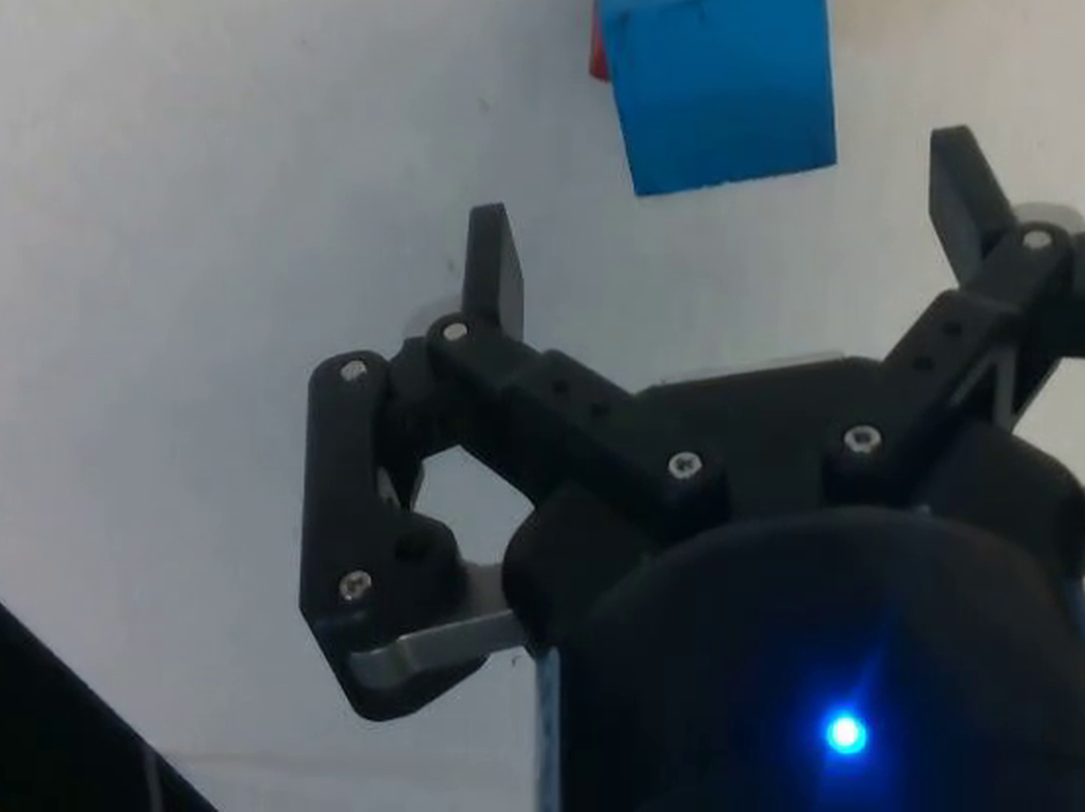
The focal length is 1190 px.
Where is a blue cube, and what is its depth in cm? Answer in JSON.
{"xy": [713, 2], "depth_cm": 25.4}
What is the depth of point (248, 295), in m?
0.446
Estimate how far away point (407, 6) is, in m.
0.366
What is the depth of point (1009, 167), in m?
0.394
